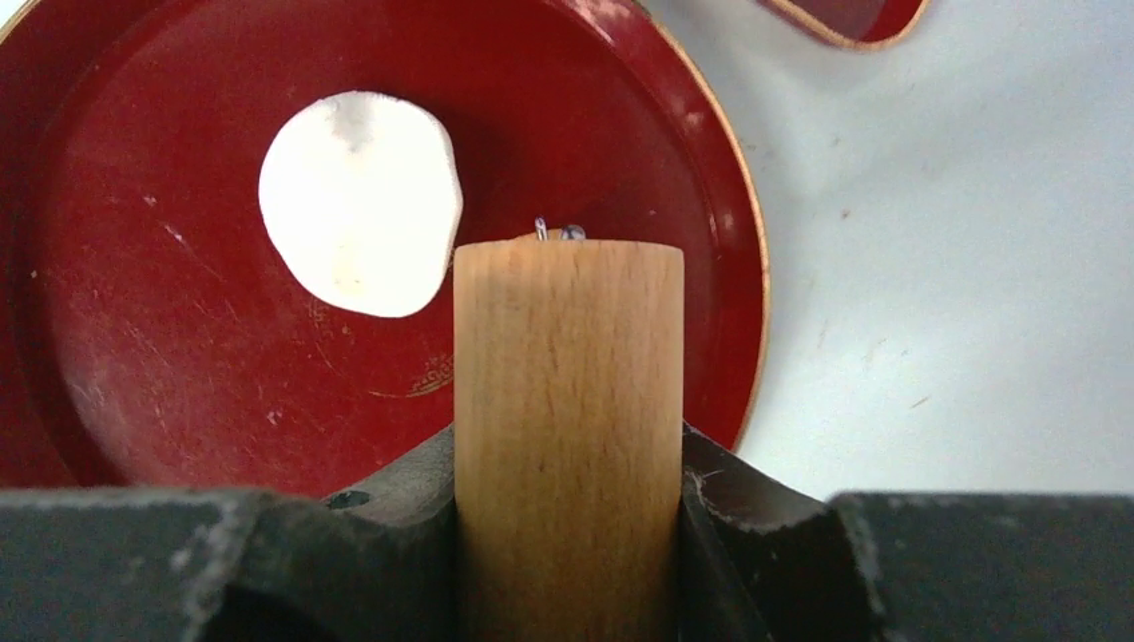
[request] Relative to the photo, should the short wooden rolling pin be pushed down or up so it arrives at the dumpling wrapper?
[1] up [2] down
[reply] [1] up
[request] Looking at this image, is the dumpling wrapper placed to the right or the left of the short wooden rolling pin?
[1] right [2] left
[reply] [2] left
[request] in terms of distance from the camera, is the short wooden rolling pin farther or closer than the dumpling wrapper?
[1] farther [2] closer
[reply] [2] closer
[request] Would you say the dumpling wrapper is narrower than 10 cm?
[1] Yes [2] No
[reply] [1] Yes
